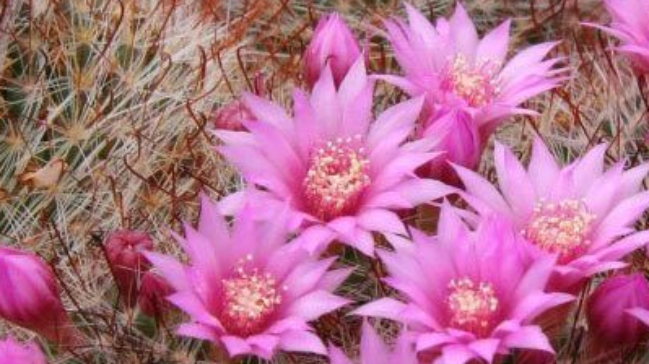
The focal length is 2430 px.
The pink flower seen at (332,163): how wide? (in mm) Probably around 23 millimetres.
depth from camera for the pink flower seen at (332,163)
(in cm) I'd estimate 24.2 centimetres.
